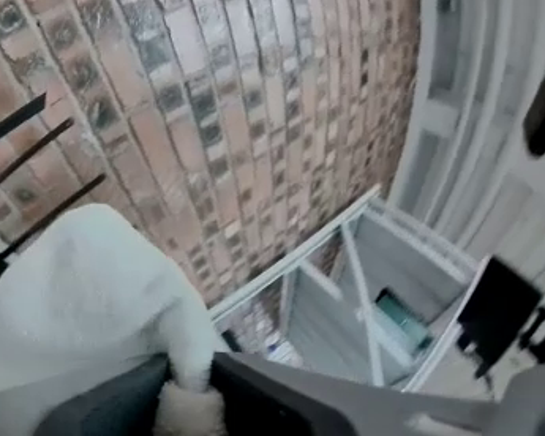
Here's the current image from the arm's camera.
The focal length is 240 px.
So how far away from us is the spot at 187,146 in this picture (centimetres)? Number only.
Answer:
44.9
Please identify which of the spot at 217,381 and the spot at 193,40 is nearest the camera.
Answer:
spot at 217,381
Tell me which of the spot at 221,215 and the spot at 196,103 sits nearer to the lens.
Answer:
spot at 196,103
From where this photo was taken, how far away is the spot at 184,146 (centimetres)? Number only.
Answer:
44.3
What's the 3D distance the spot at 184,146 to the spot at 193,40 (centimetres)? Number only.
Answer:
19.8
